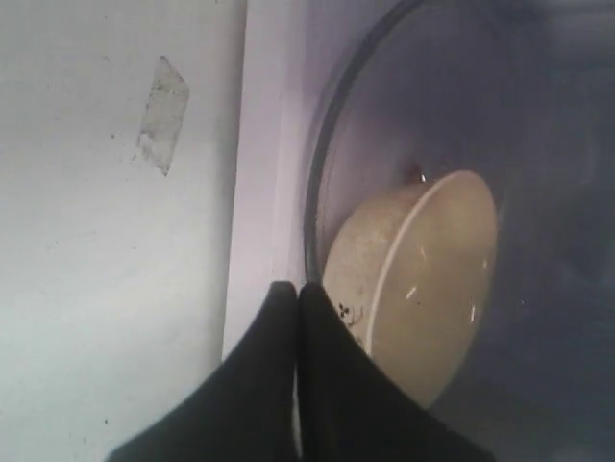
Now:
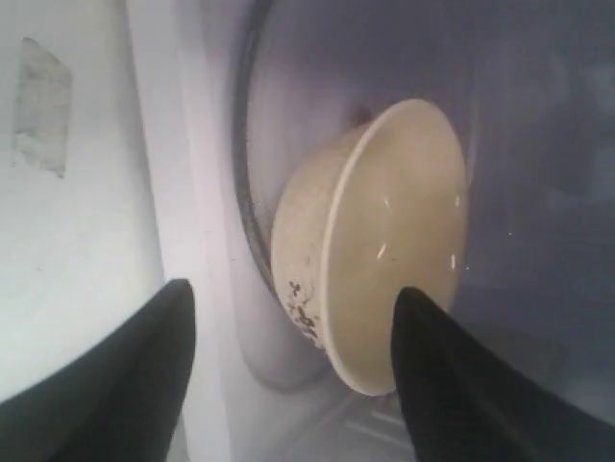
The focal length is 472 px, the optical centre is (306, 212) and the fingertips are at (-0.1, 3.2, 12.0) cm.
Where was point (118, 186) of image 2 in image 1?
[205, 190]
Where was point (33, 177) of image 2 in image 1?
[145, 171]
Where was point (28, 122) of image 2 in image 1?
[151, 125]
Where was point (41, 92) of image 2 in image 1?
[164, 103]
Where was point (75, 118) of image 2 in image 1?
[185, 128]
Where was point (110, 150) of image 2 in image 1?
[204, 159]
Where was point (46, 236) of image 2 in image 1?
[144, 221]
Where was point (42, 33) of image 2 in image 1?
[176, 54]
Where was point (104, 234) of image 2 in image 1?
[185, 229]
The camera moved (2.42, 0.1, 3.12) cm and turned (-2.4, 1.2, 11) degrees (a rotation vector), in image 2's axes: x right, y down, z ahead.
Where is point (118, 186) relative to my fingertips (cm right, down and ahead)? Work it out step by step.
Same point in image 1: (205, 190)
Lens distortion: small
With the camera's turn undone = (205, 190) rotated by (2.4, -1.2, -11) degrees = (190, 191)
Disparity in x = 190 - 118 = 72 px
Pixels from centre = 190 - 306 = -116 px
Depth = (focal length * move right - pixels from centre * move ahead) / disparity = (472 * 2.42 - (-116) * 3.12) / 72 = (1142.24 - (-361.92)) / 72 = 1504.16 / 72 = 20.9 cm
Right of the camera = (x - centre x) * depth / focal length = (118 - 306) * 20.9 / 472 = -8.3 cm
Down from the camera = (y - centre y) * depth / focal length = (186 - 212) * 20.9 / 472 = -1.2 cm
Offset = (right, down, depth) - fingertips = (-8.3, -1.2, 20.9) - (-0.1, 3.2, 12.0) = (-8.2, -4.4, 8.9) cm
Is that point where the fingertips would close? no
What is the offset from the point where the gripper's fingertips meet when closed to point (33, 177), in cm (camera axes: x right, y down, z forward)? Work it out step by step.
Same point in image 1: (145, 171)
Lens distortion: small
With the camera's turn undone = (145, 171) rotated by (2.4, -1.2, -11) degrees = (127, 184)
Disparity in x = 127 - 33 = 94 px
Pixels from centre = 127 - 306 = -179 px
Depth = (focal length * move right - pixels from centre * move ahead) / disparity = (472 * 2.42 - (-179) * 3.12) / 94 = (1142.24 - (-558.48)) / 94 = 1700.72 / 94 = 18.1 cm
Right of the camera: about -10.3 cm
Down from the camera: about -1.3 cm
Offset = (right, down, depth) - fingertips = (-10.3, -1.3, 18.1) - (-0.1, 3.2, 12.0) = (-10.2, -4.5, 6.1) cm
Is that point where the fingertips would close? no
